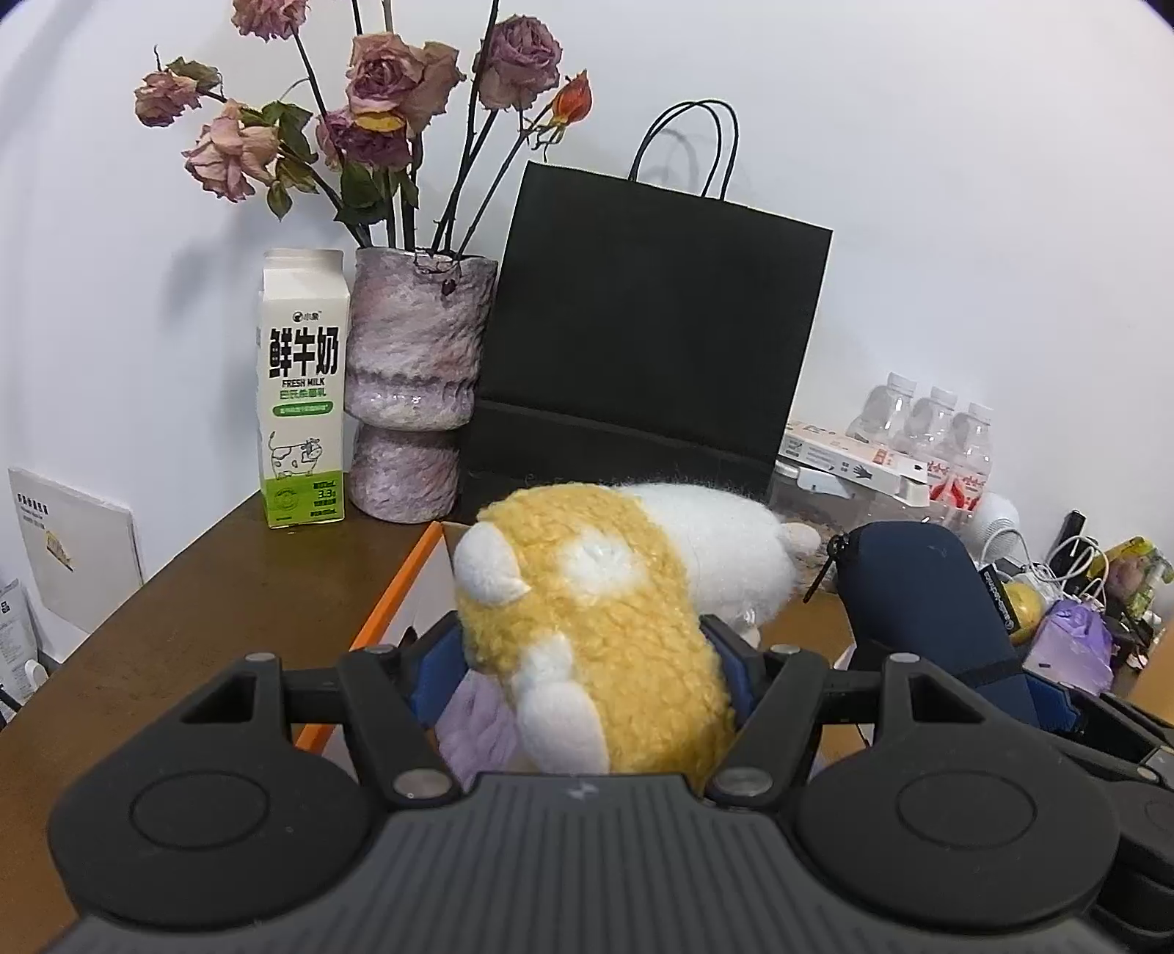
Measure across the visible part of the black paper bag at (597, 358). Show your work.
Real size ≈ 24.9 cm
Endpoints: (486, 334), (790, 401)
Size in pixels = √((790 − 486)² + (401 − 334)²) = 311 px
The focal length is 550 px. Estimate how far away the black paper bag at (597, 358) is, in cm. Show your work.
Distance = focal length × real size / size in pixels = 550 × 24.9 / 311 = 44.0 cm
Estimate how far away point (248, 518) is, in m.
0.424
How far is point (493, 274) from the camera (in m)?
0.418
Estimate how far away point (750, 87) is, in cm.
41.3
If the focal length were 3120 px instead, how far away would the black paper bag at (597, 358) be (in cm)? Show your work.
Distance = focal length × real size / size in pixels = 3120 × 24.9 / 311 = 249.8 cm
